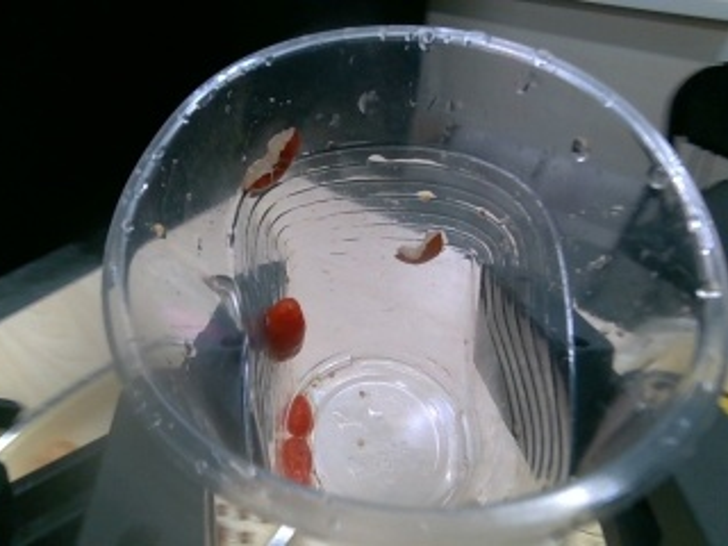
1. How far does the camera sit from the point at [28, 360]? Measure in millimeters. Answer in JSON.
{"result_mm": 432}
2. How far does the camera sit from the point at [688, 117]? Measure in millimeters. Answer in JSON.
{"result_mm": 842}
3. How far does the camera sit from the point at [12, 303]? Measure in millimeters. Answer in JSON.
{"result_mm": 489}
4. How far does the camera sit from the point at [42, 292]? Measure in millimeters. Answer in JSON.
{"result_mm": 503}
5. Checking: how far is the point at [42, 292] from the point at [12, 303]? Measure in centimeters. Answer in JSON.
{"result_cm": 2.9}
